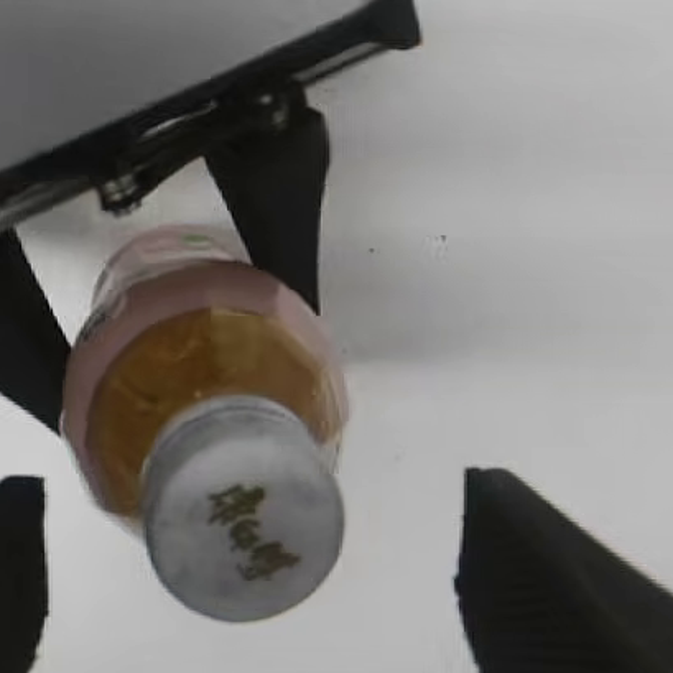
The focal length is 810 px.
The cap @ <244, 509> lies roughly 0.01 metres from the fingertips.
